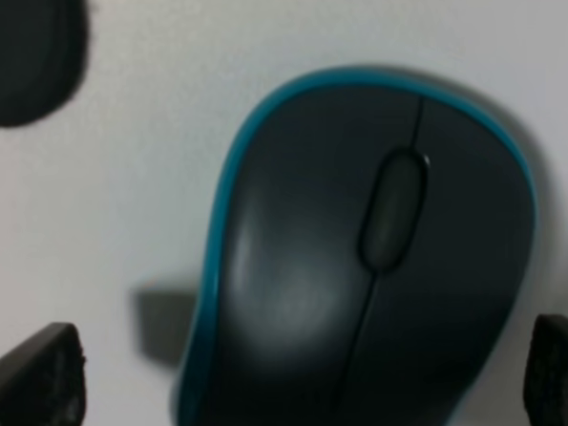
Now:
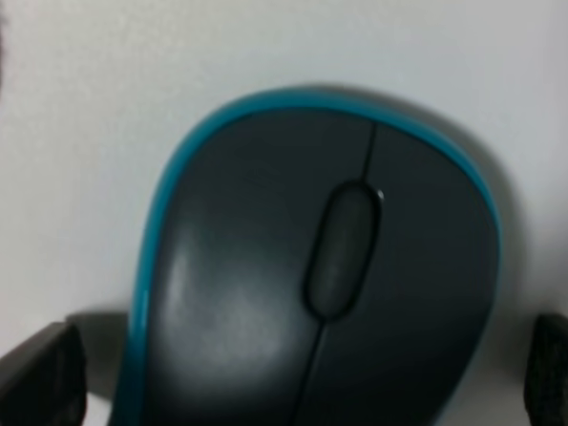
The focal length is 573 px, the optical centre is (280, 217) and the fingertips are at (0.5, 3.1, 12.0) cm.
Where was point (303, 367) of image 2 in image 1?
[356, 321]
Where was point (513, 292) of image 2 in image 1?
[540, 280]
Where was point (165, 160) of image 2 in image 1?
[230, 136]
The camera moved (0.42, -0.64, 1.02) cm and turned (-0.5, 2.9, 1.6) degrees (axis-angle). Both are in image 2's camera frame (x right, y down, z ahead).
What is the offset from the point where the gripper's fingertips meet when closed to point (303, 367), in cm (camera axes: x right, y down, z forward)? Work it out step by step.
Match in image 1: (356, 321)
Lens distortion: small
Corrected for the turn = (356, 321) rotated by (0.5, -2.9, -1.6) degrees = (329, 314)
Shift in y = 314 - 367 = -53 px
Pixels from centre = 314 - 217 = 97 px
Depth = (focal length × move down - pixels from centre × move ahead) / shift = (573 × (-0.64) - 97 × 1.02) / (-53) = (-366.72 - 98.94) / (-53) = -465.66 / (-53) = 8.8 cm
Right of the camera = (x - centre x) × depth / focal length = (303 - 280) × 8.8 / 573 = 0.4 cm
Down from the camera = (y - centre y) × depth / focal length = (367 - 217) × 8.8 / 573 = 2.3 cm
From the fingertips = (right, down, depth) - fingertips = (0.4, 2.3, 8.8) - (0.5, 3.1, 12.0) = (-0.1, -0.8, -3.2) cm
Between the fingers? no
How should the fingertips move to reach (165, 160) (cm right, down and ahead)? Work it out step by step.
Match in image 1: (230, 136)
Lens distortion: small
Corrected for the turn = (230, 136) rotated by (0.5, -2.9, -1.6) degrees = (198, 132)
Shift in x = 198 - 165 = 33 px
Pixels from centre = 198 - 280 = -82 px
Depth = (focal length × move right - pixels from centre × move ahead) / shift = (573 × 0.42 - (-82) × 1.02) / 33 = (240.66 - (-83.64)) / 33 = 324.3 / 33 = 9.8 cm
Right of the camera = (x - centre x) × depth / focal length = (165 - 280) × 9.8 / 573 = -2.0 cm
Down from the camera = (y - centre y) × depth / focal length = (160 - 217) × 9.8 / 573 = -1.0 cm
From the fingertips = (right, down, depth) - fingertips = (-2.0, -1.0, 9.8) - (0.5, 3.1, 12.0) = (-2.5, -4.1, -2.2) cm
Between the fingers? no
